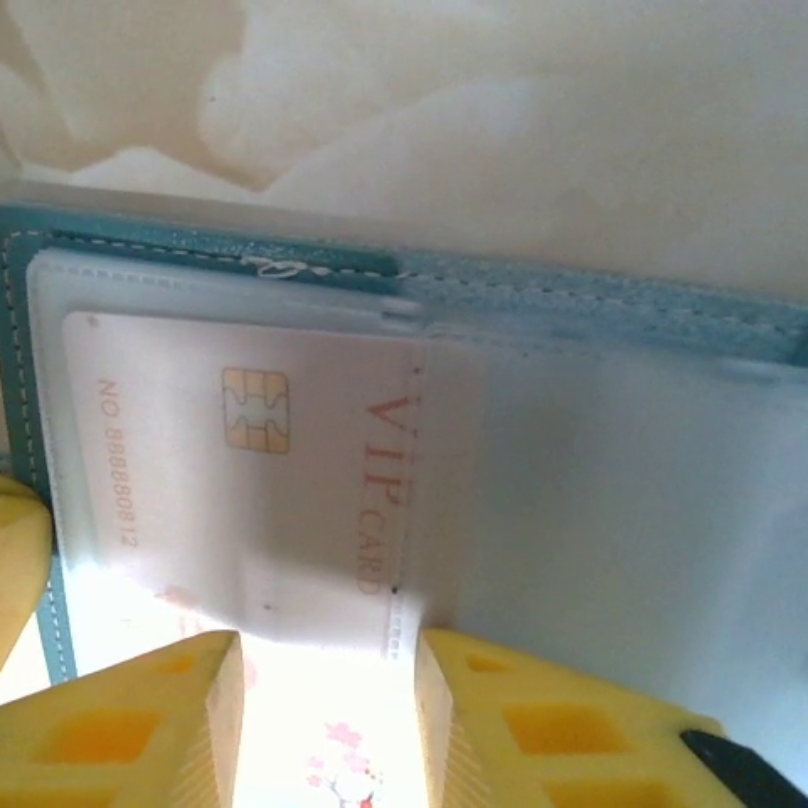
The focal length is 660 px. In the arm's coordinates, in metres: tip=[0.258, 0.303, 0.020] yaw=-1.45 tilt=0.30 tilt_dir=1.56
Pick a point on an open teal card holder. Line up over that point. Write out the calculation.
Open teal card holder: at (9, 337)
Spot straight below the gripper: (337, 646)
Offset right in the picture ≈ -0.049 m
Offset up in the picture ≈ 0.042 m
Picture right, in the arm's axes = (cos(yaw), sin(yaw)) = (cos(-1.45), sin(-1.45)) = (0.121, -0.993)
Picture up, in the arm's axes = (-sin(yaw), cos(yaw)) = (0.993, 0.121)
Move = offset right × picture right + offset up × picture up = -0.049 × (0.121, -0.993) + 0.042 × (0.993, 0.121) = (0.036, 0.054) m
Target = tip + move = (0.258, 0.303) + (0.036, 0.054) = (0.294, 0.357) m
Length of the move = √(0.036² + 0.054²) = 0.065 m
Lined up before moving (within 0.02 m)? 0.065 ≥ 0.02, so no
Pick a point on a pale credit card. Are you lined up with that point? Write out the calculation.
Pale credit card: at (295, 507)
Spot straight below the gripper: (337, 646)
Offset right in the picture ≈ -0.006 m
Offset up in the picture ≈ 0.023 m
Picture right, in the arm's axes = (cos(yaw), sin(yaw)) = (cos(-1.45), sin(-1.45)) = (0.121, -0.993)
Picture up, in the arm's axes = (-sin(yaw), cos(yaw)) = (0.993, 0.121)
Move = offset right × picture right + offset up × picture up = -0.006 × (0.121, -0.993) + 0.023 × (0.993, 0.121) = (0.022, 0.009) m
Target = tip + move = (0.258, 0.303) + (0.022, 0.009) = (0.280, 0.312) m
Length of the move = √(0.022² + 0.009²) = 0.024 m
Lined up (within 0.02 m)? 0.024 ≥ 0.02, so no
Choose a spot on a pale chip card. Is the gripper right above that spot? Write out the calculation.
Pale chip card: at (295, 457)
Spot straight below the gripper: (337, 646)
Offset right in the picture ≈ -0.005 m
Offset up in the picture ≈ 0.030 m
Picture right, in the arm's axes = (cos(yaw), sin(yaw)) = (cos(-1.45), sin(-1.45)) = (0.121, -0.993)
Picture up, in the arm's axes = (-sin(yaw), cos(yaw)) = (0.993, 0.121)
Move = offset right × picture right + offset up × picture up = -0.005 × (0.121, -0.993) + 0.030 × (0.993, 0.121) = (0.029, 0.009) m
Target = tip + move = (0.258, 0.303) + (0.029, 0.009) = (0.287, 0.312) m
Length of the move = √(0.029² + 0.009²) = 0.030 m
Lined up (within 0.02 m)? 0.030 ≥ 0.02, so no
